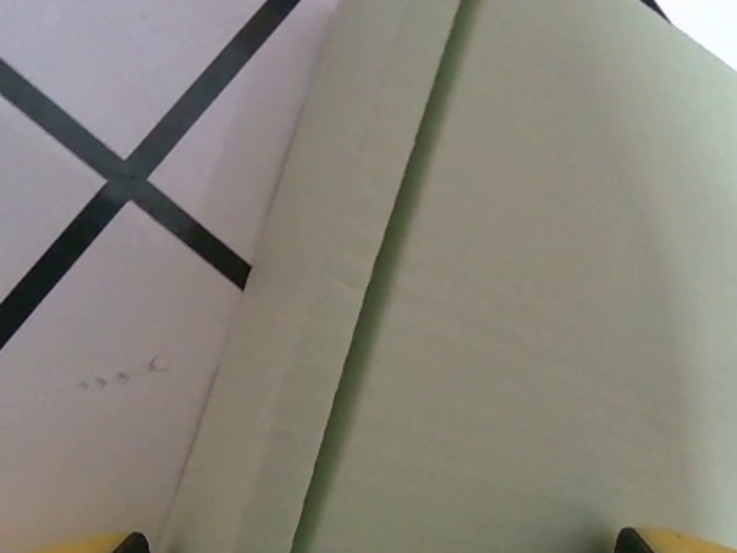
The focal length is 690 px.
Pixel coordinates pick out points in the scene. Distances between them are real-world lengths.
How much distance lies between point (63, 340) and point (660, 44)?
9.7cm

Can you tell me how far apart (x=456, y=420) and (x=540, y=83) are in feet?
0.151

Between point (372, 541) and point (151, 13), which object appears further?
point (151, 13)

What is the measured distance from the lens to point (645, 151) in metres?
0.102

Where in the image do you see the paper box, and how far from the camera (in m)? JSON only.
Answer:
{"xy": [601, 329], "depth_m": 0.096}

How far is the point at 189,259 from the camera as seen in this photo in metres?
0.105

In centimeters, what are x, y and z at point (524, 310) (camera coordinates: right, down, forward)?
(2.0, 0.4, 9.0)

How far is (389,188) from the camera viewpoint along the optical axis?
0.080 m

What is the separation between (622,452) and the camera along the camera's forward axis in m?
0.096

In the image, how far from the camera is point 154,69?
104mm

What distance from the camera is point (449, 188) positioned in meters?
0.086

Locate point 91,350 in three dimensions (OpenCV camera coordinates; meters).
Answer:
(-0.039, 0.011, 0.098)

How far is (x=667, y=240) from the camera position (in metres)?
0.102

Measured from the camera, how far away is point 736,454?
0.106 m

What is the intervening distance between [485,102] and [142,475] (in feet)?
0.234

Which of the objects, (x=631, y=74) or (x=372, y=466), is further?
(x=631, y=74)
